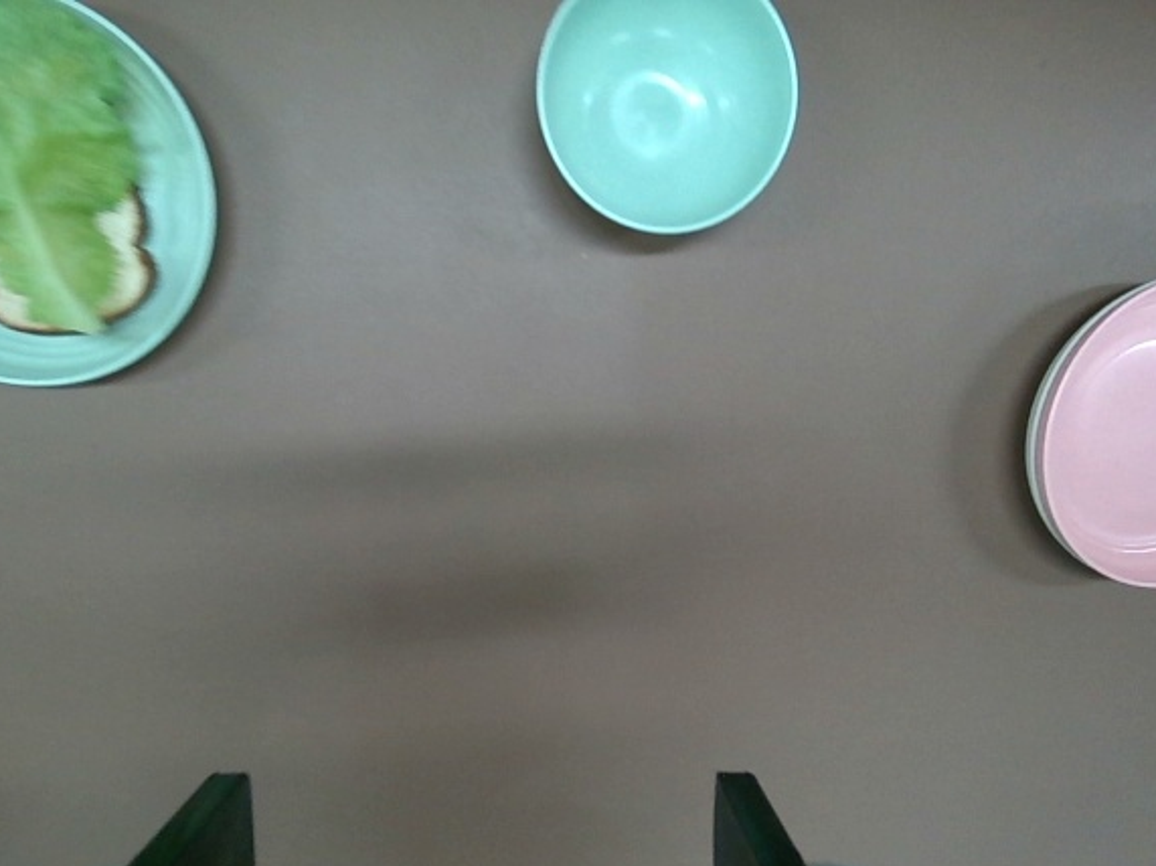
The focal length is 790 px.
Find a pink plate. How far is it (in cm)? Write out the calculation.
Location: (1120, 436)
Opposite edges: (1100, 310), (1100, 573)
Size in pixels = 573 - 310 = 263 px
Physical size ~ 16.9 cm
Depth = focal length * physical size / size in pixels = 790 * 16.9 / 263 = 50.8 cm
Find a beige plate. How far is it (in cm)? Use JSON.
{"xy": [1037, 436], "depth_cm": 48.5}
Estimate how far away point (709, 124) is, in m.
0.437
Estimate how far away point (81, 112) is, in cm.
39.2
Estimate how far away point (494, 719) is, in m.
0.511
